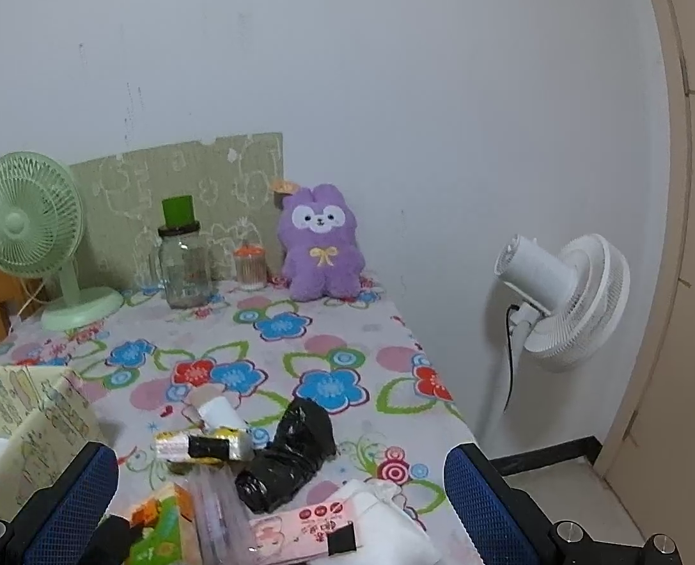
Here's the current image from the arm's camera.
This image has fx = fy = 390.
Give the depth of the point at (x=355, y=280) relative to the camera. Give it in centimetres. 66.0 cm.
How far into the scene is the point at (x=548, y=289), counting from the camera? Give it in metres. 0.677 m.
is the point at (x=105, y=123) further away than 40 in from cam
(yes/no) No.
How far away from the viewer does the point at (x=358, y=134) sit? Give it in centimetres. 72.3 cm.
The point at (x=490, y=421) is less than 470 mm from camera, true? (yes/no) No.
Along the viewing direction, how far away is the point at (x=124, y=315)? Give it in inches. 23.8 in.
